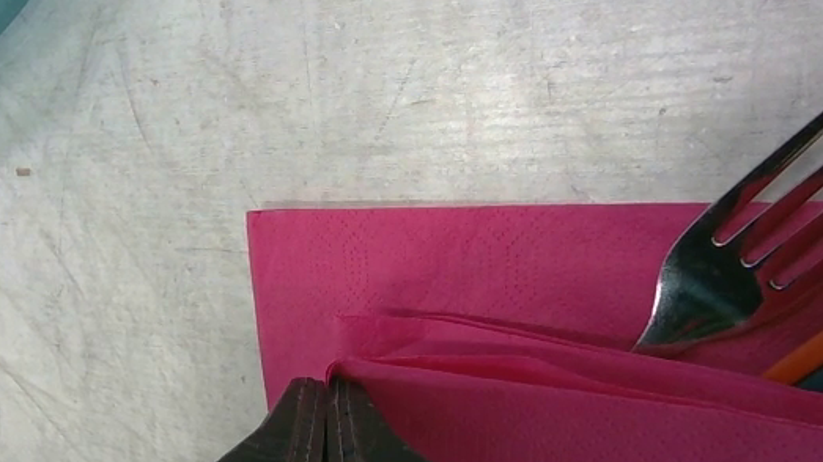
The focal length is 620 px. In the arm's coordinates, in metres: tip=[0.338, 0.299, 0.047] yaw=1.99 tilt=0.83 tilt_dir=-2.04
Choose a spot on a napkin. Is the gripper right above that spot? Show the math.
Napkin: at (487, 324)
Spot straight below the gripper: (378, 352)
Error right in the picture: about 0.029 m
Error up in the picture: about 0.011 m
Picture right, in the arm's axes = (cos(yaw), sin(yaw)) = (cos(1.99), sin(1.99)) = (-0.407, 0.913)
Picture up, in the arm's axes = (-sin(yaw), cos(yaw)) = (-0.913, -0.407)
Move = error right * picture right + error up * picture up = 0.029 * (-0.407, 0.913) + 0.011 * (-0.913, -0.407) = (-0.022, 0.022) m
Goal = tip + move = (0.338, 0.299) + (-0.022, 0.022) = (0.316, 0.321) m
Length of the move = sqrt((-0.022)^2 + 0.022^2) = 0.031 m
Lined up (within 0.02 m)? 0.031 >= 0.02, so no
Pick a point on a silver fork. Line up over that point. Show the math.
Silver fork: at (715, 293)
Spot straight below the gripper: (378, 352)
Error right in the picture: about 0.077 m
Error up in the picture: about 0.026 m
Picture right, in the arm's axes = (cos(yaw), sin(yaw)) = (cos(1.99), sin(1.99)) = (-0.407, 0.913)
Picture up, in the arm's axes = (-sin(yaw), cos(yaw)) = (-0.913, -0.407)
Move = error right * picture right + error up * picture up = 0.077 * (-0.407, 0.913) + 0.026 * (-0.913, -0.407) = (-0.055, 0.060) m
Goal = tip + move = (0.338, 0.299) + (-0.055, 0.060) = (0.283, 0.359) m
Length of the move = sqrt((-0.055)^2 + 0.060^2) = 0.081 m
Lined up before the move (within 0.02 m)? 0.081 >= 0.02, so no
